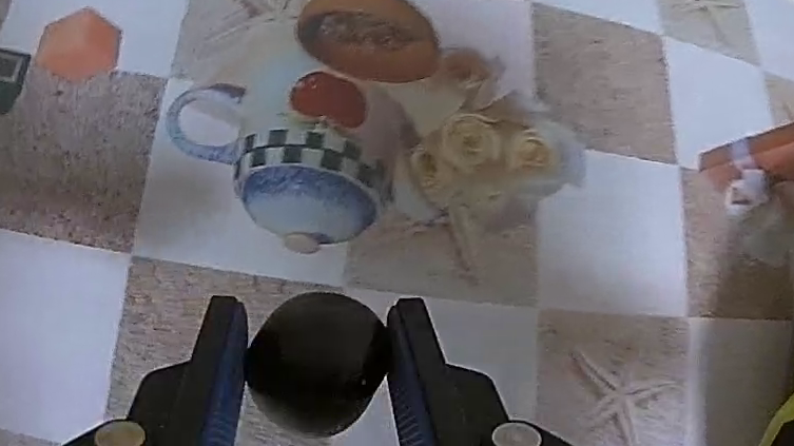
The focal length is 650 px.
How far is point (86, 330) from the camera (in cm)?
17.9
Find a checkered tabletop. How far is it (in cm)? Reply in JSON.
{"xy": [3, 141], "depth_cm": 19.7}
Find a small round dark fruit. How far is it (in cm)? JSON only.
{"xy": [316, 379], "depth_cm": 10.7}
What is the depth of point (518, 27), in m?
0.24
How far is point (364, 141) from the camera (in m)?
0.21
